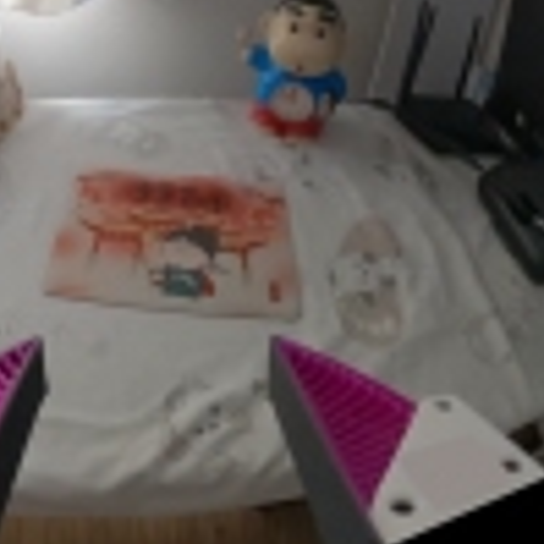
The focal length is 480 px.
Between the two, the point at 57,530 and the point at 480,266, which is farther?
the point at 57,530

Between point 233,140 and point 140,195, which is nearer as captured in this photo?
point 140,195

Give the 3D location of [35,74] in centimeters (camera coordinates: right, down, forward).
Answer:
(-45.8, -38.1, 80.2)

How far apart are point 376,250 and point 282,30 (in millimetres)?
309

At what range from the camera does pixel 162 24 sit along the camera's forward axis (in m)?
0.80

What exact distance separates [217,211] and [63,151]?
0.22 m

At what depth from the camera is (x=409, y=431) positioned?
0.11 meters

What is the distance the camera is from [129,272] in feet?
1.57

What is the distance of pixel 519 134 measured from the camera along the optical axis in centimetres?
71.9

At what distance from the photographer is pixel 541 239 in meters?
0.60

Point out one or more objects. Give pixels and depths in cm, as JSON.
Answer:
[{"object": "printed magazine", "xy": [167, 233], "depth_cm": 52.9}, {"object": "white tablecloth", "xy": [96, 332], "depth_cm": 42.5}]

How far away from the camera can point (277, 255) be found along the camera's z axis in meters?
0.55

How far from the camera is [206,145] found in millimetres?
653

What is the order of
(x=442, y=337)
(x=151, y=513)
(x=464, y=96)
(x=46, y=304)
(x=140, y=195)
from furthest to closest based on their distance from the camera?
1. (x=464, y=96)
2. (x=140, y=195)
3. (x=442, y=337)
4. (x=46, y=304)
5. (x=151, y=513)

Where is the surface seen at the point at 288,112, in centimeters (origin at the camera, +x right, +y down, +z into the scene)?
(2.9, -22.7, 67.1)

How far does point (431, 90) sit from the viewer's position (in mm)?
1054

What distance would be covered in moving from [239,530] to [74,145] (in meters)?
0.95

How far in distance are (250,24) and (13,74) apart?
464 millimetres
